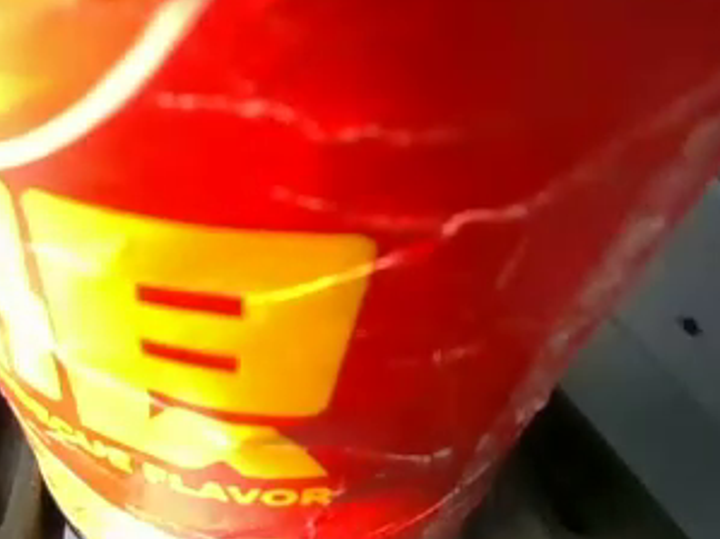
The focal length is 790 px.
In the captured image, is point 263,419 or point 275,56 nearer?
point 275,56

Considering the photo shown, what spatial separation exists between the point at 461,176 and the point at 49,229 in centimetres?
2.3

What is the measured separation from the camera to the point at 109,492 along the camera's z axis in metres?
0.069

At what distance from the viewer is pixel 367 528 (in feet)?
0.249

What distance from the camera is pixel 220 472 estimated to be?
0.206 ft

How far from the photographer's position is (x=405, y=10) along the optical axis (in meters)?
0.036

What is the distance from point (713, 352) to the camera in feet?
0.695

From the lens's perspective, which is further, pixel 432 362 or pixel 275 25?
pixel 432 362

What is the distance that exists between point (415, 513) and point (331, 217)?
0.143 feet

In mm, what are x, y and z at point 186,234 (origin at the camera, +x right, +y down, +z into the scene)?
(-10, -2, 43)

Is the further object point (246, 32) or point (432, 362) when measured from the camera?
point (432, 362)

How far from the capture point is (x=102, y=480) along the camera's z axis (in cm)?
6.8

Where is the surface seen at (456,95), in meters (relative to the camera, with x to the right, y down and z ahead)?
(0.004, -0.008, 0.040)

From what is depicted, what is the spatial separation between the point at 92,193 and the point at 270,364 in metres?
0.017

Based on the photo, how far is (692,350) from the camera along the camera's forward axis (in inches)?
8.54

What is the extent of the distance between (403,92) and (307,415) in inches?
1.06

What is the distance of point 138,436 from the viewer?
60 millimetres

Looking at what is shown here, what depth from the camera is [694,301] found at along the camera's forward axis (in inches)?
8.29

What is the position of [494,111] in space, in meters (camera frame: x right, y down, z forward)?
(0.006, -0.008, 0.041)
